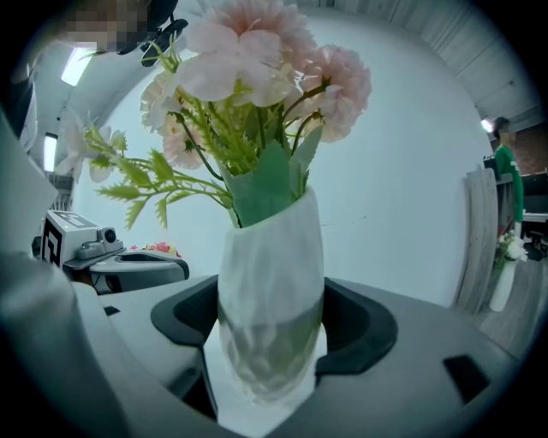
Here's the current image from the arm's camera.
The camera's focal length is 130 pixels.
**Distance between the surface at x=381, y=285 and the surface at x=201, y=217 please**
0.549 metres

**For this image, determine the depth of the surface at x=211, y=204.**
0.337 metres

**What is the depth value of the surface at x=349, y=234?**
0.291 metres

